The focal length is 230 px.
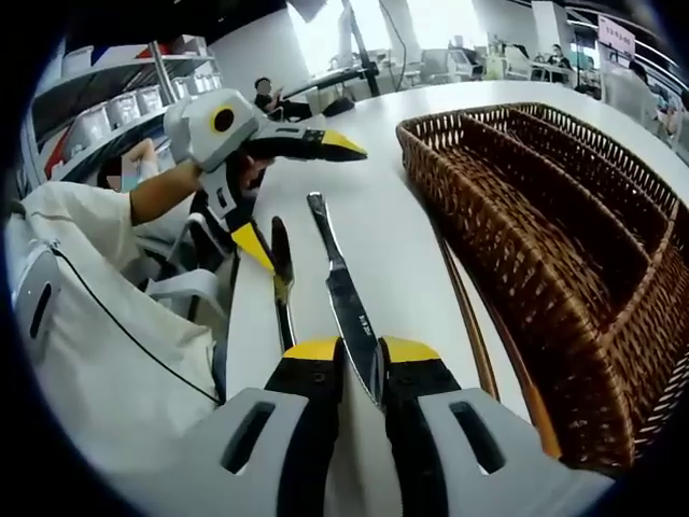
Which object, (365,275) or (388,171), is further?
(388,171)

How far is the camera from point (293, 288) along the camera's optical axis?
0.553ft

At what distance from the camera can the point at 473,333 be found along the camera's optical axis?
0.353 ft

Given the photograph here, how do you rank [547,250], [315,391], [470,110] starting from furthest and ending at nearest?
[470,110] → [547,250] → [315,391]

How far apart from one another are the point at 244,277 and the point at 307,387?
0.154 metres

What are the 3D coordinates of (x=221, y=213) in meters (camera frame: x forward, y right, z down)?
(0.187, -0.128, -0.024)

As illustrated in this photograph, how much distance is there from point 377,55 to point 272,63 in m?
2.293

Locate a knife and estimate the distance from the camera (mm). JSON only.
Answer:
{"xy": [347, 307], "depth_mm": 143}

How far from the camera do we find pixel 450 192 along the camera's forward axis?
144 millimetres

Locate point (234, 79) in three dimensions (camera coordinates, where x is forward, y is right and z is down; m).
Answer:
(2.705, -2.068, -2.693)

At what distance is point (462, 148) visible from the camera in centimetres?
23.7

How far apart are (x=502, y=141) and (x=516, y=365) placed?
18.4cm

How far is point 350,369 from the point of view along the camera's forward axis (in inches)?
4.47

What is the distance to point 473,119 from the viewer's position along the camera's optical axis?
0.648 feet

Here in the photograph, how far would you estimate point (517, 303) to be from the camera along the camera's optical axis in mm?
94

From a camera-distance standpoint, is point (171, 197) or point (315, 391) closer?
point (315, 391)

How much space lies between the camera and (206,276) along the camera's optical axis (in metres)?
0.408

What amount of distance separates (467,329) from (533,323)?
3.9cm
